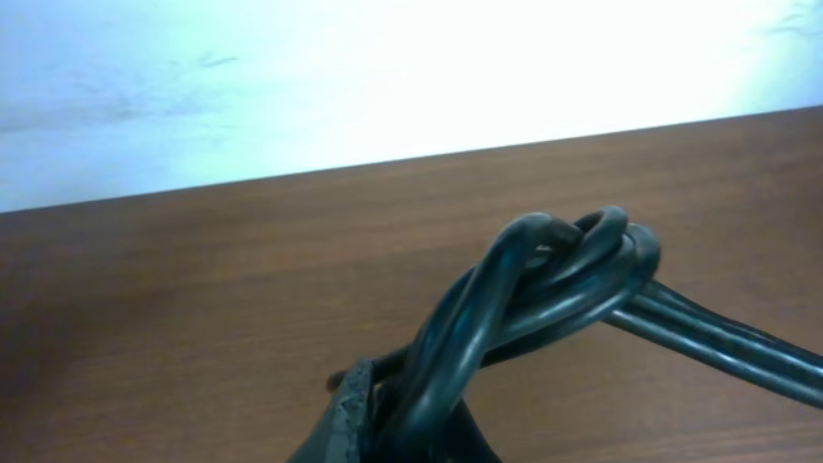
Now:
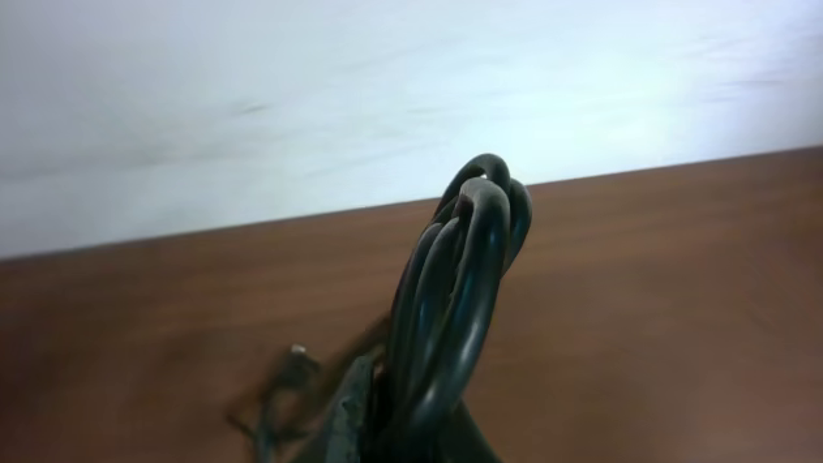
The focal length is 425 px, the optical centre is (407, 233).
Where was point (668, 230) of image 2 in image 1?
[664, 192]
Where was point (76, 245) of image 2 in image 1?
[61, 203]
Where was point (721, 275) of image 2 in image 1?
[716, 241]
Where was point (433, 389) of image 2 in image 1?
on the gripper
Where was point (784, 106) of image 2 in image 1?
[805, 57]
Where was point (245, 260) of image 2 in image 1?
[225, 219]
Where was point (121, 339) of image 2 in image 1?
[102, 295]
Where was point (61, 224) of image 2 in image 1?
[44, 182]
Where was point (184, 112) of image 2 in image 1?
[150, 66]
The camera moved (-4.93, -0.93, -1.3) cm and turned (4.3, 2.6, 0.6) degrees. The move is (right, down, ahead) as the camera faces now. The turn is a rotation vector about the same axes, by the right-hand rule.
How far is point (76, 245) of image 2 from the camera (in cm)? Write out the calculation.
Same point in image 1: (61, 203)
Lens distortion: small
Corrected for the turn = (61, 203) rotated by (-4.3, -2.6, -0.6) degrees = (28, 238)
Parallax in x = 28 - 76 = -48 px
Pixels from centre = 28 - 407 = -379 px
Depth = (focal length * move right - pixels from centre * move ahead) / parallax = (425 * (-4.93) - (-379) * (-1.3)) / (-48) = (-2095.25 - 492.7) / (-48) = -2587.95 / (-48) = 53.9 cm
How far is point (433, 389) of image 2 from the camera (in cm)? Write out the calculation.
Same point in image 1: it moves with the camera, so can't triangulate
Depth by eye: about 7.1 cm
